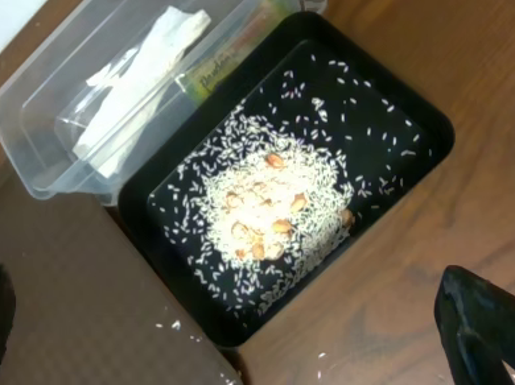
<question>How far ahead along the tool axis is the black tray @ (388, 114) from the TCP in cm? A rough figure will do.</question>
<answer>roughly 29 cm</answer>
<question>what sideways move puts the gripper in line with the black tray @ (388, 114) in cm? A rough figure will do.</question>
<answer>right by 15 cm</answer>
